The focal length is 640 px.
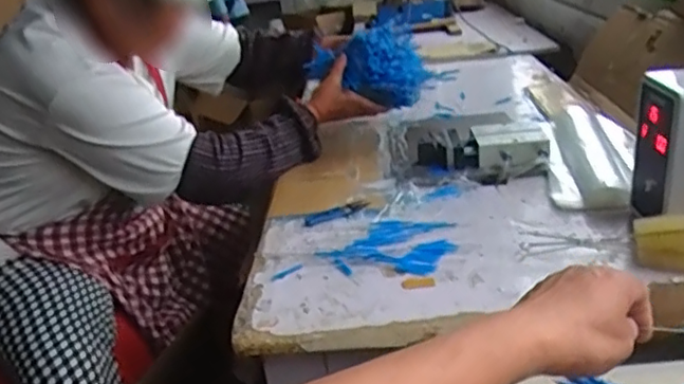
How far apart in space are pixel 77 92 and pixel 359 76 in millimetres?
489

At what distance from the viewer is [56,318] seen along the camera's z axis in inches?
42.82

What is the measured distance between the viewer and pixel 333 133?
1287mm

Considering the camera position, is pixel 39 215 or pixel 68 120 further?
pixel 39 215

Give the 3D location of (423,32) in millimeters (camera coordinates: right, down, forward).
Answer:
(303, -593, 2411)

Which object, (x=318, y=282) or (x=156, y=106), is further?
(x=156, y=106)

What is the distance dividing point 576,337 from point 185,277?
1125mm

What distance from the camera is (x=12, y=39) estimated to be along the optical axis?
96.7 centimetres

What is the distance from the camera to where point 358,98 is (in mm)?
1222

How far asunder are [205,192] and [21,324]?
38.0 centimetres

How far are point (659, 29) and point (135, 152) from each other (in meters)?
0.993

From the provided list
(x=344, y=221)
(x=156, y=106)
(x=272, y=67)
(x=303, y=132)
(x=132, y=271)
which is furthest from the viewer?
(x=272, y=67)

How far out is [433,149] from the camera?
3.499ft

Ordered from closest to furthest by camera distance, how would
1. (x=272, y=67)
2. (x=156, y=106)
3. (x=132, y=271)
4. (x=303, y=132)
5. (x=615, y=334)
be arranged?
(x=615, y=334) < (x=156, y=106) < (x=303, y=132) < (x=132, y=271) < (x=272, y=67)

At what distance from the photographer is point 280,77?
1.531m

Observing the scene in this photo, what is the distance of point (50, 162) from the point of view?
1065 millimetres

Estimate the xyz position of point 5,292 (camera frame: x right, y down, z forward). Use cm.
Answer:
(-57.3, 17.1, 109.7)

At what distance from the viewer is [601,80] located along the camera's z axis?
135.8 centimetres

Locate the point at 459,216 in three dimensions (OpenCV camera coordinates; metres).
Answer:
(0.165, 0.034, 0.903)

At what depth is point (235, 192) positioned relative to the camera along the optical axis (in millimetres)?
1111

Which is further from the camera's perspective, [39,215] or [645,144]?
[39,215]

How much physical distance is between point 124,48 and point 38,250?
0.396 meters

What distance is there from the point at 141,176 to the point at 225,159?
137 mm
